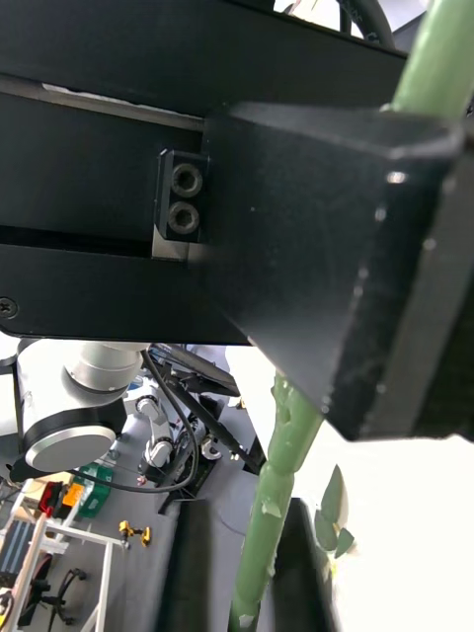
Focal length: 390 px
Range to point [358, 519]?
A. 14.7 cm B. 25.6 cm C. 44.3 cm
C.

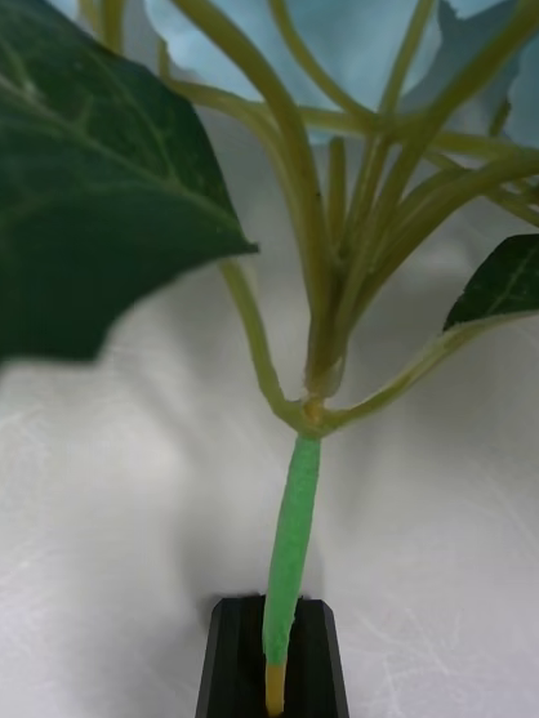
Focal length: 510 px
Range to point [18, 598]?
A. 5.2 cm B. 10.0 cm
B.

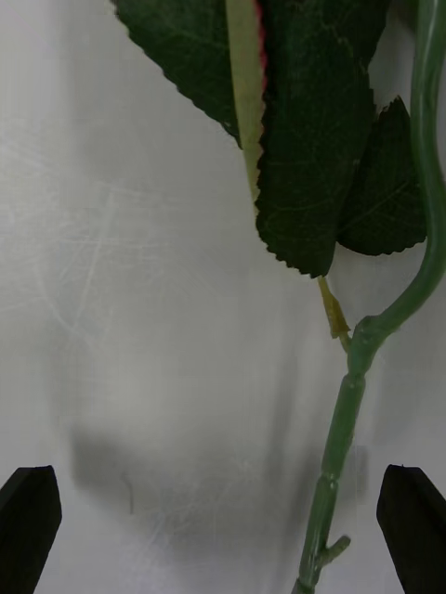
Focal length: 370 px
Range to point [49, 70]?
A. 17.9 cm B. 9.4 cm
B.

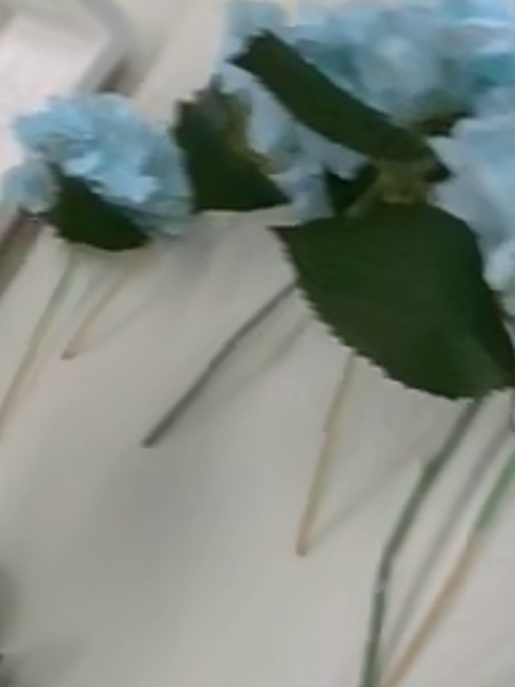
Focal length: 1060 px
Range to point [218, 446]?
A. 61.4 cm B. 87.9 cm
A.

